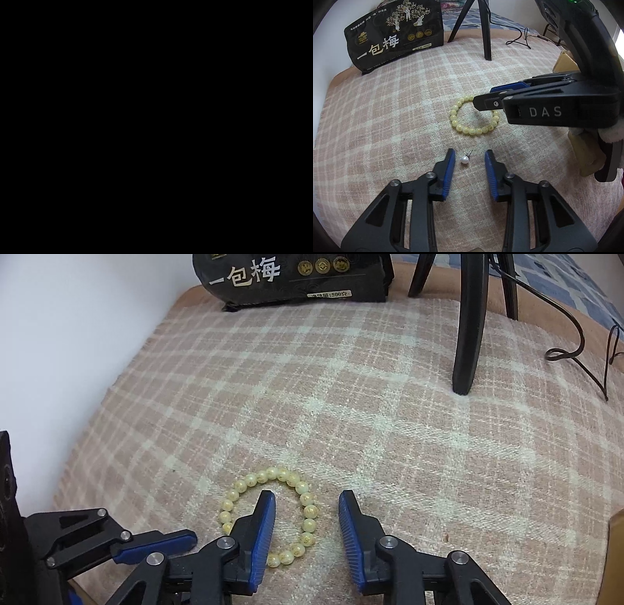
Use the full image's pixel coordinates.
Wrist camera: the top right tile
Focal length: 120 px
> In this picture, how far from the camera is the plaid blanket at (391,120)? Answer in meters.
About 0.135 m.
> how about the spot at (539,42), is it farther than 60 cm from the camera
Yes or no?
no
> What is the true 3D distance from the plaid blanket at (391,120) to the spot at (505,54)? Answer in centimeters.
Best guess: 25.9 cm.
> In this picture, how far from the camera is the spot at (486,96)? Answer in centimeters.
Around 12.4 cm.
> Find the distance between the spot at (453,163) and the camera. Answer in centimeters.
Maybe 10.8 cm.
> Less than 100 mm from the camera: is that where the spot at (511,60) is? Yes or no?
no
